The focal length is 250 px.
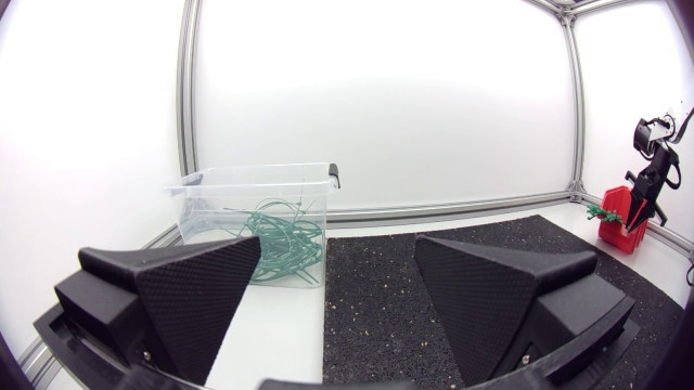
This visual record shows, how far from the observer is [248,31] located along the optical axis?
21.23 inches

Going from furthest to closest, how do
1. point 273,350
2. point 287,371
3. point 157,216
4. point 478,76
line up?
1. point 478,76
2. point 157,216
3. point 273,350
4. point 287,371

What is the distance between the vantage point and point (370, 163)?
0.620 meters

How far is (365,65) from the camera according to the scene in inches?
22.42

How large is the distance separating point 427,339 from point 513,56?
31.70 inches

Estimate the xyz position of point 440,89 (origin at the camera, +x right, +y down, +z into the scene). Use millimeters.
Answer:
(277, -232, 585)

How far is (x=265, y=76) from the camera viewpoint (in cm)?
56.8

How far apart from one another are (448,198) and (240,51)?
698 millimetres

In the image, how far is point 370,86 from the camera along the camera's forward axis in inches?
22.86

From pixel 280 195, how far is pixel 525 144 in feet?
2.503

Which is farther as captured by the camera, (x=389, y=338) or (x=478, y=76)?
(x=478, y=76)

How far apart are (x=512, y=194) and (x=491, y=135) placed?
0.216 m

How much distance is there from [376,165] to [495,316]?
1.907 feet

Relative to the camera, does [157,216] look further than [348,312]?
Yes

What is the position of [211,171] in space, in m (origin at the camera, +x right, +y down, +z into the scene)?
(-0.268, -0.010, 0.480)

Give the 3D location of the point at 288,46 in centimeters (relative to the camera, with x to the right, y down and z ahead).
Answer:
(-12.1, -33.1, 55.3)

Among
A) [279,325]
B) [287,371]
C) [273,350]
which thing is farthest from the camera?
[279,325]

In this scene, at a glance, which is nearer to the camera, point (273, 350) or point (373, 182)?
point (273, 350)

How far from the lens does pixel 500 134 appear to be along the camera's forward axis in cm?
61.4

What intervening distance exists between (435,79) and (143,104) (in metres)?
0.714

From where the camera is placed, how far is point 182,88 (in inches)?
20.72

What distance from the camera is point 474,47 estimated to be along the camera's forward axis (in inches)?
22.02

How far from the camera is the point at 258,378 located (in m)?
0.185
